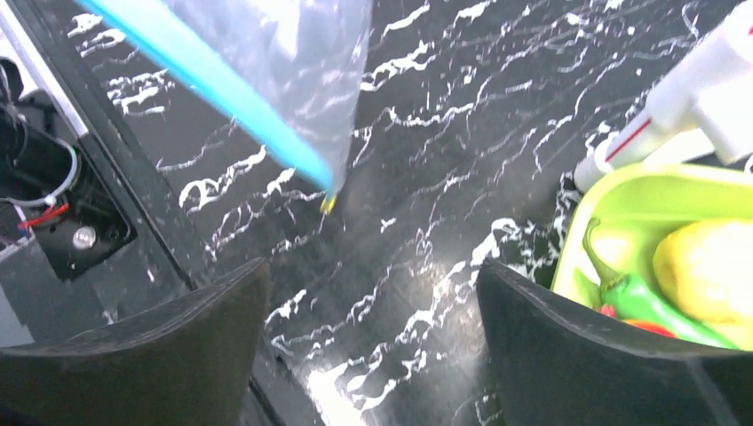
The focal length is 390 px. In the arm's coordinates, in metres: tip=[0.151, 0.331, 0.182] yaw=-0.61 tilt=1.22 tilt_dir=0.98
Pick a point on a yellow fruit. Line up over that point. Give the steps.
Yellow fruit: pixel (701, 256)
Going straight down, the gripper lands at: (385, 312)
Offset right in the picture ≈ 0.212 m
Offset up in the picture ≈ 0.025 m
Picture right, in the arm's axes = (cos(yaw), sin(yaw)) = (cos(-0.61), sin(-0.61)) = (0.820, -0.573)
Picture up, in the arm's axes = (-sin(yaw), cos(yaw)) = (0.573, 0.820)
Move = offset right * picture right + offset up * picture up = 0.212 * (0.820, -0.573) + 0.025 * (0.573, 0.820) = (0.188, -0.101) m
Goal = tip + move = (0.151, 0.331) + (0.188, -0.101) = (0.339, 0.230) m
Distance to move = sqrt(0.188^2 + (-0.101)^2) = 0.213 m
Lined up to begin with (within 0.02 m)? 0.213 >= 0.02, so no
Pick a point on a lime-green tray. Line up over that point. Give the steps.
Lime-green tray: pixel (646, 199)
Going straight down, the gripper lands at: (385, 312)
Offset right in the picture ≈ 0.189 m
Offset up in the picture ≈ 0.069 m
Picture right, in the arm's axes = (cos(yaw), sin(yaw)) = (cos(-0.61), sin(-0.61)) = (0.820, -0.573)
Picture up, in the arm's axes = (-sin(yaw), cos(yaw)) = (0.573, 0.820)
Move = offset right * picture right + offset up * picture up = 0.189 * (0.820, -0.573) + 0.069 * (0.573, 0.820) = (0.195, -0.052) m
Goal = tip + move = (0.151, 0.331) + (0.195, -0.052) = (0.346, 0.279) m
Distance to move = sqrt(0.195^2 + (-0.052)^2) = 0.202 m
Lined up to begin with (within 0.02 m)? 0.202 >= 0.02, so no
